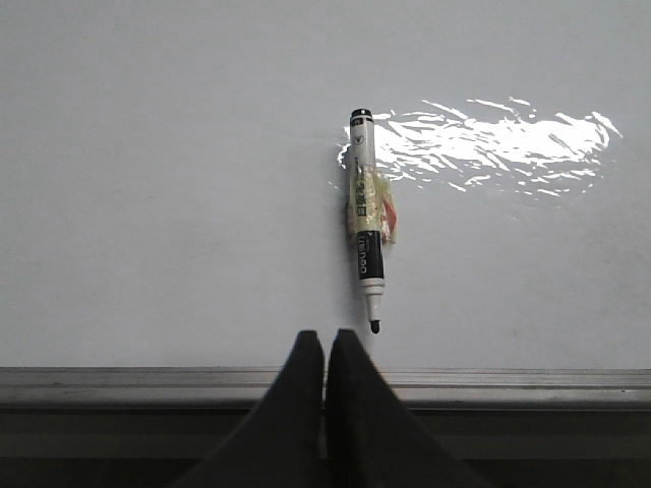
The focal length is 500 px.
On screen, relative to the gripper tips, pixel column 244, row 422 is lower.
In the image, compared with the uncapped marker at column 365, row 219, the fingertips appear lower.
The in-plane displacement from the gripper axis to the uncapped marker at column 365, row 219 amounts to 1.0 inches to the right and 1.1 inches down.
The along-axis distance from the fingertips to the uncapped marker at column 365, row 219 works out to 6.9 inches.
